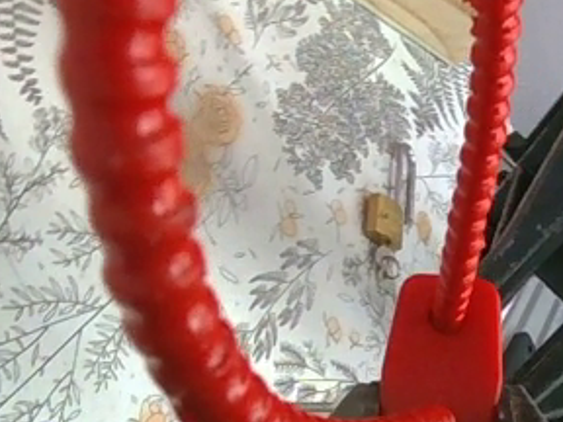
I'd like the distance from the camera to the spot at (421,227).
Somewhere near 0.555 meters.
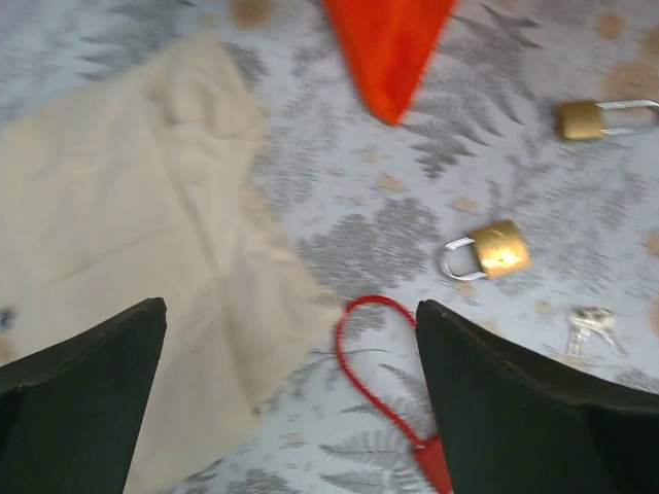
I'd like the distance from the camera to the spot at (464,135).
Somewhere near 0.350 meters.
